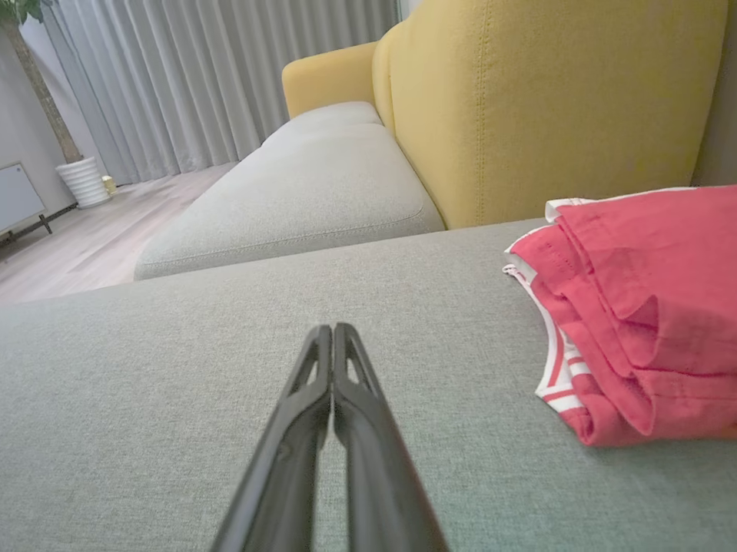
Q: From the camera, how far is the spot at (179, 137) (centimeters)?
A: About 355.1cm.
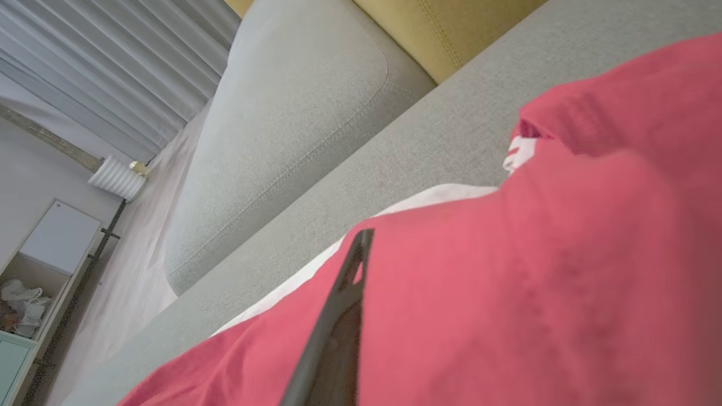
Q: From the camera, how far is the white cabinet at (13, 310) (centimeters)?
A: About 202.5cm.
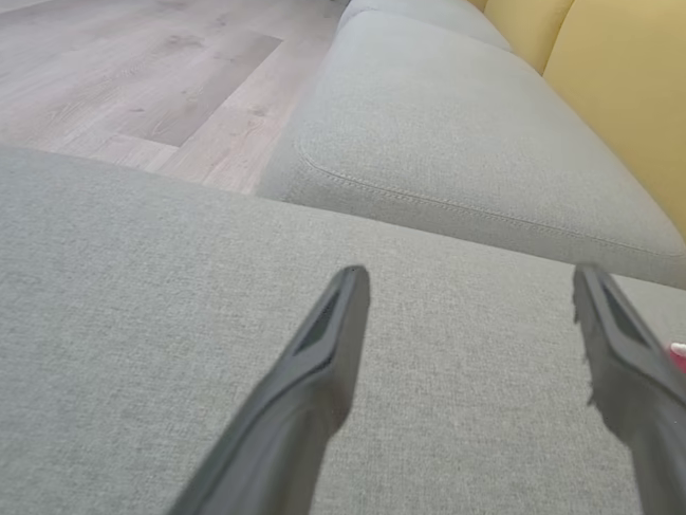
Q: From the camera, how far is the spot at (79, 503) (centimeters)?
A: About 20.4cm.
